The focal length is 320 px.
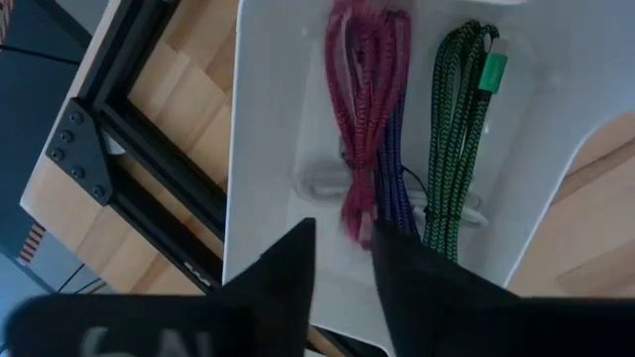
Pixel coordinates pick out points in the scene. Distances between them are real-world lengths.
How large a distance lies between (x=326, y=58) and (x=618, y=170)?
17.0 centimetres

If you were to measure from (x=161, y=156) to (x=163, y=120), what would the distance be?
2.8cm

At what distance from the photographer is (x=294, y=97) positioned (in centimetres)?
18.3

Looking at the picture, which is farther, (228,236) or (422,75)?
(422,75)

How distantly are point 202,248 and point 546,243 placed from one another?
9.61 inches

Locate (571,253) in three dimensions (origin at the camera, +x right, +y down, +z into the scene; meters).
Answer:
(0.154, 0.044, 0.195)

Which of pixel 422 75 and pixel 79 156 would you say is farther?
pixel 79 156

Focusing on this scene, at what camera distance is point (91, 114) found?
220 millimetres

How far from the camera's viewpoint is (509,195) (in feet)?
0.57

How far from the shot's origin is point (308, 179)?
0.22m

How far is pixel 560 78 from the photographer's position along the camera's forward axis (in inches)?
6.31

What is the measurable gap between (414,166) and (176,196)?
0.550 feet

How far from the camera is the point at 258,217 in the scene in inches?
7.08

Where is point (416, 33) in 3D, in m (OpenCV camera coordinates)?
(0.052, -0.081, 0.173)

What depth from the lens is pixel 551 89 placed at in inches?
6.42

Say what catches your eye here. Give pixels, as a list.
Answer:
- magenta cable (362, 118)
- purple cable (394, 170)
- green cable (458, 109)

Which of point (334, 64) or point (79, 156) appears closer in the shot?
point (334, 64)

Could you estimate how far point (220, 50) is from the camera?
0.20 m
